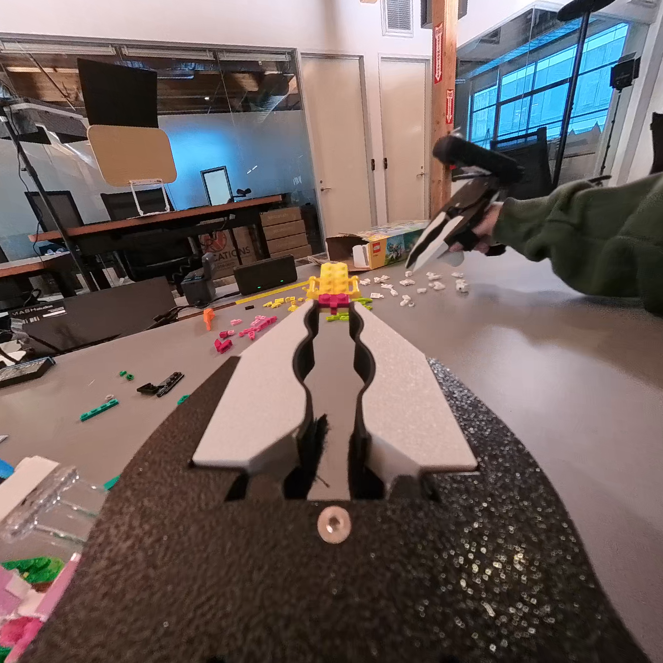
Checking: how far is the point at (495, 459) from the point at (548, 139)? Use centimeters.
665.2
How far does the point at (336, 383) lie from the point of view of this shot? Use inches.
10.7
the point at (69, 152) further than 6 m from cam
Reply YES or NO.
NO.
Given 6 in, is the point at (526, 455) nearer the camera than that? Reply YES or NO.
YES.
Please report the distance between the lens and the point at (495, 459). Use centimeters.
6.5
